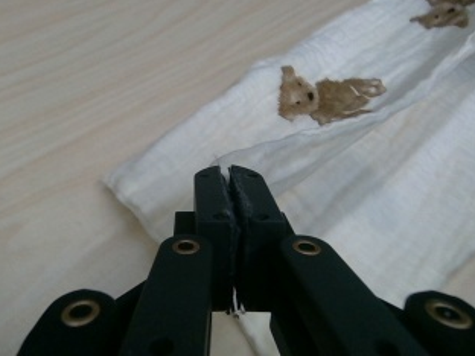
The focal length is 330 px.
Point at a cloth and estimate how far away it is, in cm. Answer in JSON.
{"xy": [390, 180], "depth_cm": 19.2}
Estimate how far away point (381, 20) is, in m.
0.27
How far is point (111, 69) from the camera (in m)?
0.23
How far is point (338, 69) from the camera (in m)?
0.24
